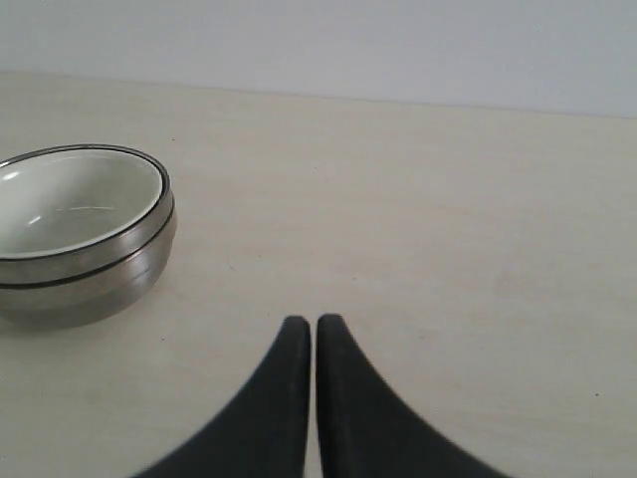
the spot at pixel <277, 184> behind the white bowl located at <75, 199> (depth): 10.8 centimeters
the spot at pixel <205, 224> behind the spot at pixel <615, 420> (depth): 14.4 centimeters
the spot at pixel <575, 265> behind the spot at pixel <600, 423> (depth): 11.4 centimeters
the spot at pixel <560, 62> behind the spot at pixel <62, 168> (depth): 23.1 centimeters
the spot at pixel <600, 423> → the white bowl located at <75, 199> length: 39.0 centimeters
straight-line distance the spot at pixel <62, 168> to the spot at pixel <615, 420>: 40.4 centimeters
